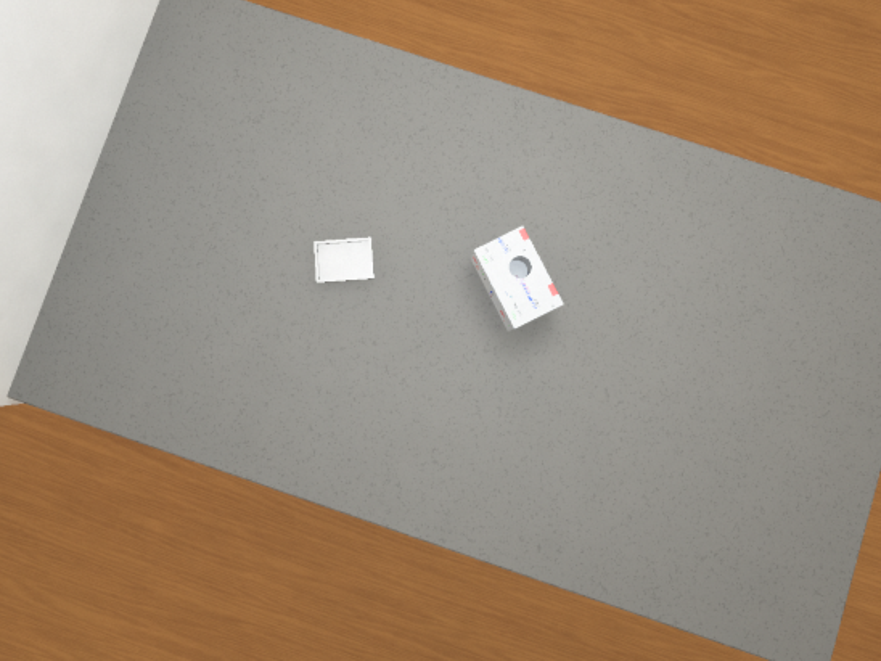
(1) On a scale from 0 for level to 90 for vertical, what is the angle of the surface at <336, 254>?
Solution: Roughly 0 deg.
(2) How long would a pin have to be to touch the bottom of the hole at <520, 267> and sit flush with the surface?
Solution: Roughly 4 cm.
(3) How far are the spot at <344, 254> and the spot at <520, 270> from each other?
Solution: Roughly 20 cm.
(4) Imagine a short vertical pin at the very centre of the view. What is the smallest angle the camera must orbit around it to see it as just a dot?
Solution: Roughly 2 deg.
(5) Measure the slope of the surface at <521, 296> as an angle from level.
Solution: Roughly 0 deg.
